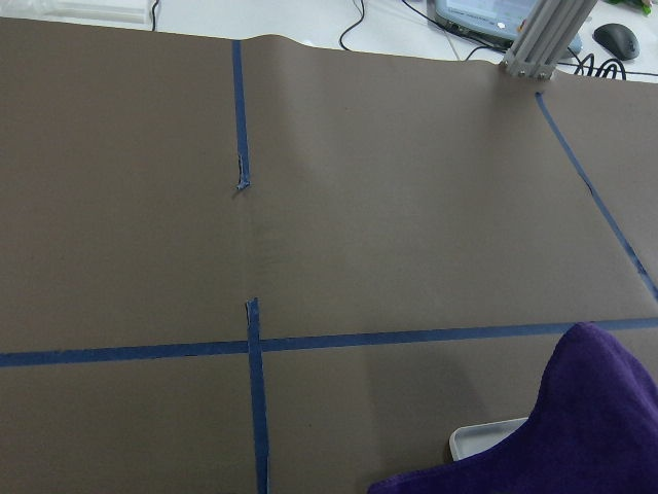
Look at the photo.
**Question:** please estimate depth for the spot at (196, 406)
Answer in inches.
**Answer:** 12.9

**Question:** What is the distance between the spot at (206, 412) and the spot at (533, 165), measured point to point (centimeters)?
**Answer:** 44.8

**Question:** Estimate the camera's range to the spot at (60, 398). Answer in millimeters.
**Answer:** 314

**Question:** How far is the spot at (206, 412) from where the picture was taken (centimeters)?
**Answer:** 32.8

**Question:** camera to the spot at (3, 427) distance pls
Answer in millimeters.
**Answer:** 298

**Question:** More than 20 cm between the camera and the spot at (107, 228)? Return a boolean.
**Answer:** True

